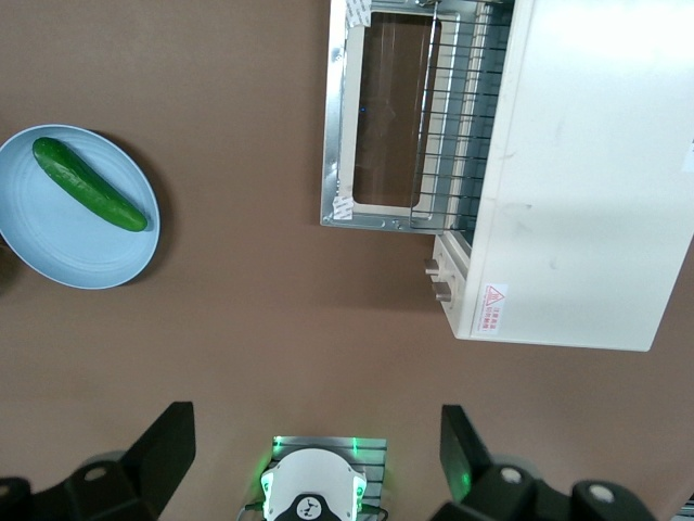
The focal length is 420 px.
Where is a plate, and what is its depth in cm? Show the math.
Location: (76, 249)
Edges: (79, 128), (79, 287)
Size in pixels = 287 - 128 = 159 px
Real size ≈ 22.3 cm
Distance from the camera = focal length · real size / size in pixels = 420 · 22.3 / 159 = 58.9 cm
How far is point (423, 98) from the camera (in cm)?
52.6
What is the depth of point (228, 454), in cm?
74.3
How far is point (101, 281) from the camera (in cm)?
60.0
